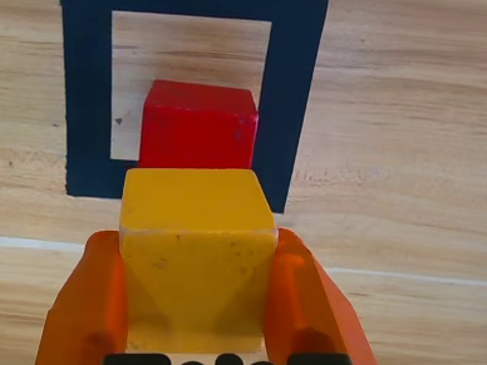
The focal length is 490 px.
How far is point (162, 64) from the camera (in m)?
0.200
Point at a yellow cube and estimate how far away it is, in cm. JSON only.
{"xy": [196, 227], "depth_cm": 12.3}
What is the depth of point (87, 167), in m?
0.224
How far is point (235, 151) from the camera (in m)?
0.173
